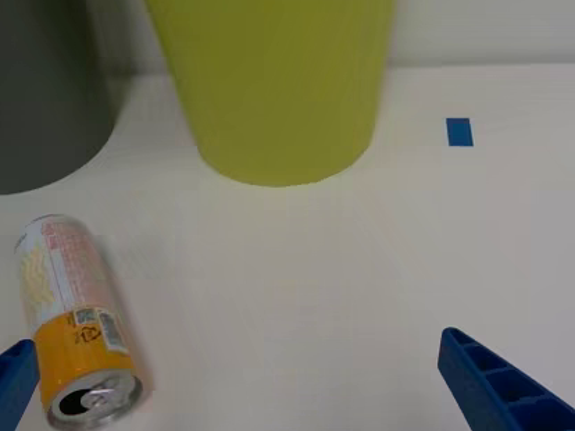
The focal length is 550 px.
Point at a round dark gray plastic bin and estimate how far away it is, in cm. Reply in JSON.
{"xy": [4, 68], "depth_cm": 38.7}
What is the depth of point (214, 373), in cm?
31.8
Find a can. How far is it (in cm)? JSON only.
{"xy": [85, 362], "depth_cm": 27.5}
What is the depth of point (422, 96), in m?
0.490
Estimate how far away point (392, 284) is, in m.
0.349
